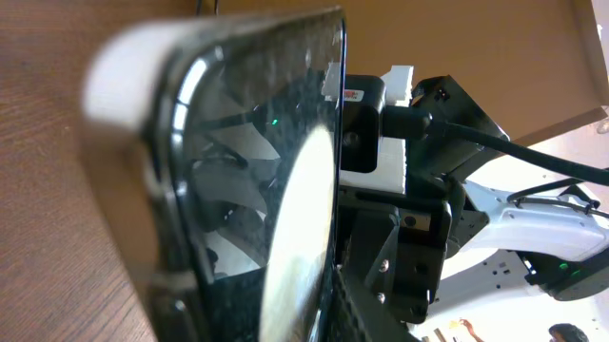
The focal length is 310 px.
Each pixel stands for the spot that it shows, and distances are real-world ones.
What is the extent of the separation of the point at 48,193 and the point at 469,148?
0.338 m

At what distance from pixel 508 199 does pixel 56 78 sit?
18.66 inches

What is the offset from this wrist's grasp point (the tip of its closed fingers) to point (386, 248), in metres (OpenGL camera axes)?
(0.039, -0.002, -0.048)

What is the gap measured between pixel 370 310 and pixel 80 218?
30.8 centimetres

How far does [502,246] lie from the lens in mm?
302

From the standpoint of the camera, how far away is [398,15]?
78.9cm

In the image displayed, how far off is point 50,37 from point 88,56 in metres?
0.039

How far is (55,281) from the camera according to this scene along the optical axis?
0.795 ft

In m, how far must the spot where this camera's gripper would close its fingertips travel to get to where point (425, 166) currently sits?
0.146

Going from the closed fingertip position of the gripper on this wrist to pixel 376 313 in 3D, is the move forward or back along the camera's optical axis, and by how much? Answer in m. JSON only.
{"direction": "back", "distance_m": 0.031}

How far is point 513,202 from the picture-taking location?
0.957 ft

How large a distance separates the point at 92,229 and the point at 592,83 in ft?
3.705

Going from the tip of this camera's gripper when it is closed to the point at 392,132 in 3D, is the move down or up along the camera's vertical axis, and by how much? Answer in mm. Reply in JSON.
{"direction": "up", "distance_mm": 52}

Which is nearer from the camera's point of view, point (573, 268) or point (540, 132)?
point (573, 268)

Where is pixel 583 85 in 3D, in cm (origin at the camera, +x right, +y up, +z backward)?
(74.2, 22.9, -81.4)

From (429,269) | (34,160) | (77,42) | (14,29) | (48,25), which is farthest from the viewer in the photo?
(77,42)

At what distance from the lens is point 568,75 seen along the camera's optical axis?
0.808 metres

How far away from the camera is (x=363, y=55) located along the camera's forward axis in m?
0.828

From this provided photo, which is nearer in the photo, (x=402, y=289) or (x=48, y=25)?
(x=402, y=289)

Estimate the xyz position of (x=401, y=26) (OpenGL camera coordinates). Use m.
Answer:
(0.249, 0.378, -0.796)

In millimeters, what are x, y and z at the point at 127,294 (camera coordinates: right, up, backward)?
(-167, -115, -287)

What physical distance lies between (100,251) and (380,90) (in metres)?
0.290

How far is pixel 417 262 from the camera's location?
0.561ft

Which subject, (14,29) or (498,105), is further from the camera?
(498,105)

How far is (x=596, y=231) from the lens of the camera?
12.21 inches

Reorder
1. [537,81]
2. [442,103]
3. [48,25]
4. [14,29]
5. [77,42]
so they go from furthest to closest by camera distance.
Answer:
[537,81]
[77,42]
[48,25]
[14,29]
[442,103]

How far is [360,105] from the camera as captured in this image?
129 millimetres
